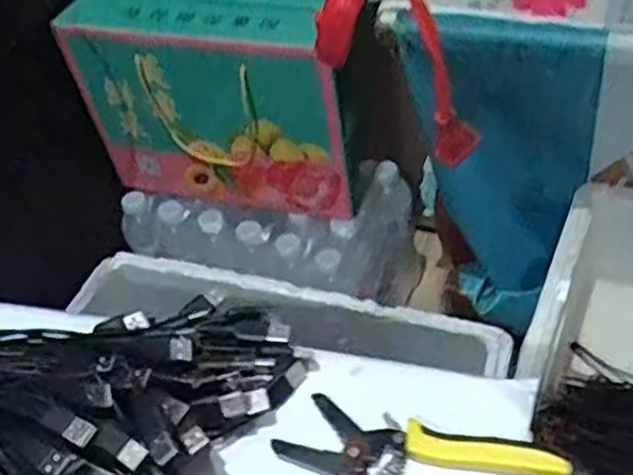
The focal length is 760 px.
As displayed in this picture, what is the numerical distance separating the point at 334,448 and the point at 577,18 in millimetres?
430

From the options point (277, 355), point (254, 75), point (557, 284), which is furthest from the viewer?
point (254, 75)

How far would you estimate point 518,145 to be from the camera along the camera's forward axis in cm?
76.2

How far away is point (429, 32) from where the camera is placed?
397 mm

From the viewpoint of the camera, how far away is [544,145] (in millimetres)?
760

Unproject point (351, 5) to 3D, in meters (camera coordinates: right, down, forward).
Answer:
(0.020, -0.124, 0.422)

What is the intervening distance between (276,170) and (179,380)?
1.714 feet

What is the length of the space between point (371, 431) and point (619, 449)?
302mm

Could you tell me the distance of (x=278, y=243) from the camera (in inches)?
36.64

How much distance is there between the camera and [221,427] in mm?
425

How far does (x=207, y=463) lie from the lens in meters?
0.422

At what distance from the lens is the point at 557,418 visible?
64.5 centimetres

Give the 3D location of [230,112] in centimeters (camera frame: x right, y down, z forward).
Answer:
(-9.3, -13.8, 88.2)

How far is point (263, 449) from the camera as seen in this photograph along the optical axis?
1.391 ft

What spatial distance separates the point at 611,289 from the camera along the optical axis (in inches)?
33.69

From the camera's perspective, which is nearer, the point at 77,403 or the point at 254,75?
the point at 77,403

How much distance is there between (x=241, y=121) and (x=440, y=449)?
1.858 ft

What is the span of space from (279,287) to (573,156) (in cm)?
35.7

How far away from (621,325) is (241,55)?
527mm

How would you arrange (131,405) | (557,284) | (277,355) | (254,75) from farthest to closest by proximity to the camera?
1. (254,75)
2. (557,284)
3. (277,355)
4. (131,405)

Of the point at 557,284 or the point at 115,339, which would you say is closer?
the point at 115,339

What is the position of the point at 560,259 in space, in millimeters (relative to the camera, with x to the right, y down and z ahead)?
(245, 21, 748)

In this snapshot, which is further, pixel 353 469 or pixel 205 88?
pixel 205 88
